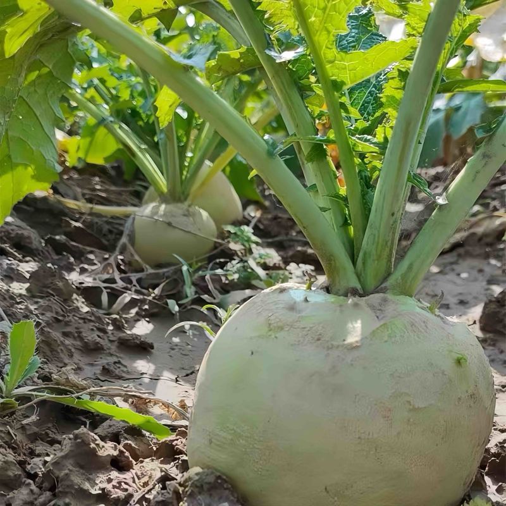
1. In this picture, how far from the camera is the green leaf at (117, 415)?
Approximately 509 millimeters.
